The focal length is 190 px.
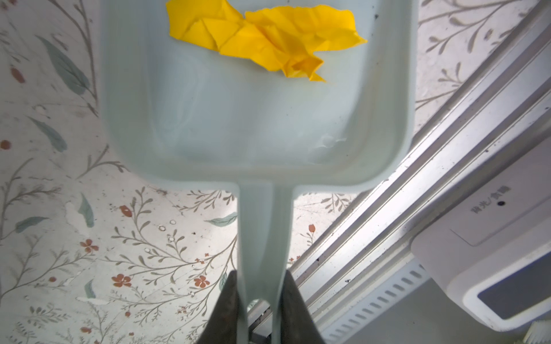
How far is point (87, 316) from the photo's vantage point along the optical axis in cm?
21.3

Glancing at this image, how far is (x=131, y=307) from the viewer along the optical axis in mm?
208

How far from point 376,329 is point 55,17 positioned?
390mm

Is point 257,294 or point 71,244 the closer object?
point 257,294

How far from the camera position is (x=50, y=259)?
177mm

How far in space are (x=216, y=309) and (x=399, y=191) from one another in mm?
161

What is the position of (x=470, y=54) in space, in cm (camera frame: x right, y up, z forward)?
(13.1, 6.7, 11.9)

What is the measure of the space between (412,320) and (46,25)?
410mm

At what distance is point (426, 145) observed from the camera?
143 mm

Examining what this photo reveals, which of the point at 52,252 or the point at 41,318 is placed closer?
the point at 52,252

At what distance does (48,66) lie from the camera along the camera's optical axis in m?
0.11

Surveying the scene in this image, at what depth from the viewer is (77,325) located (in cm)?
21.9

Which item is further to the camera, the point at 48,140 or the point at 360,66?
the point at 48,140

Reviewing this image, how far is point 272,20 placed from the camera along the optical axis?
0.294ft

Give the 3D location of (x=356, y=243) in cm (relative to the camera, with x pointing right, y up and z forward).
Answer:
(9.2, -6.4, 18.1)

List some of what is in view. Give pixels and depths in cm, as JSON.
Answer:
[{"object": "crumpled yellow paper scrap", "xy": [262, 39], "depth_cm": 8.9}, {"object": "pale blue dustpan", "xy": [256, 119], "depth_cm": 10.5}]

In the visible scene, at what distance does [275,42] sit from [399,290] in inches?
10.15

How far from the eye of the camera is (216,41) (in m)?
0.09
